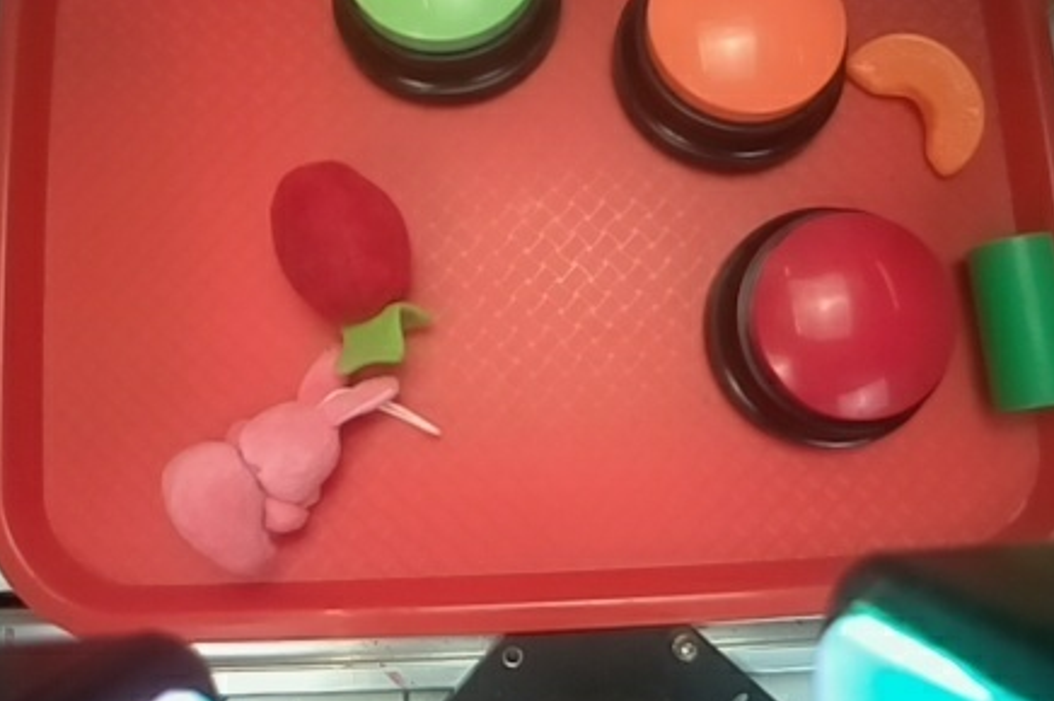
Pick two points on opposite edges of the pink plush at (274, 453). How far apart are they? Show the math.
Physical span ≈ 7.4 cm
Edge pixels: (192, 542), (342, 381)
Apparent span = √((342 − 192)² + (542 − 381)²) = 220 px
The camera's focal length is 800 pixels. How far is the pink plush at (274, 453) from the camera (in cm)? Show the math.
Distance from the camera = focal length × physical span / apparent span = 800 × 7.4 / 220 = 26.9 cm
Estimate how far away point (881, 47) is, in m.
0.298
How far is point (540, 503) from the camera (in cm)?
29.1
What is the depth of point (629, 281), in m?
0.300
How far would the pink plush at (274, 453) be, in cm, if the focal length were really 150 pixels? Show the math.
Distance from the camera = focal length × physical span / apparent span = 150 × 7.4 / 220 = 5.0 cm
